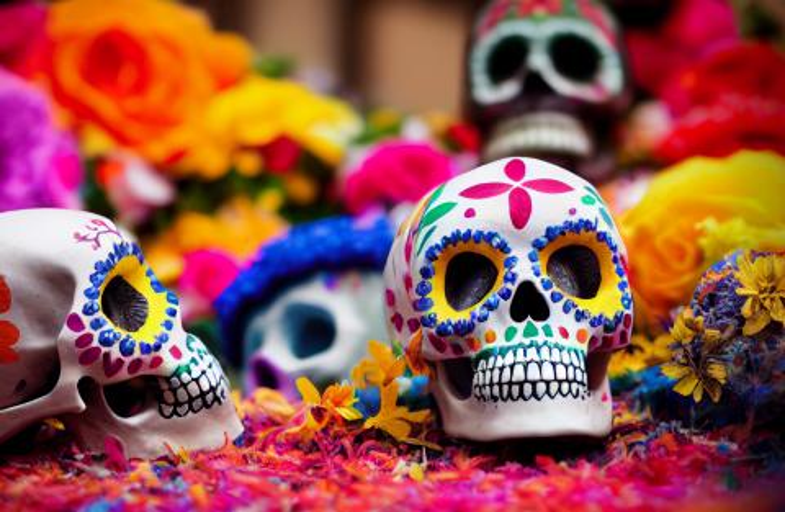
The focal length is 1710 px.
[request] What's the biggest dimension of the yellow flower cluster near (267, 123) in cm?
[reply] Approx. 10.2 centimeters.
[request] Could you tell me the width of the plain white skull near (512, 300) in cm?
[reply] Approx. 10.6 centimeters.
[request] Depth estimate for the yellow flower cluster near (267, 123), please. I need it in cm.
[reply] Approx. 105.1 centimeters.
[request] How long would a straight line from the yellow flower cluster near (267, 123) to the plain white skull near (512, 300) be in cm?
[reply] Approx. 41.7 centimeters.
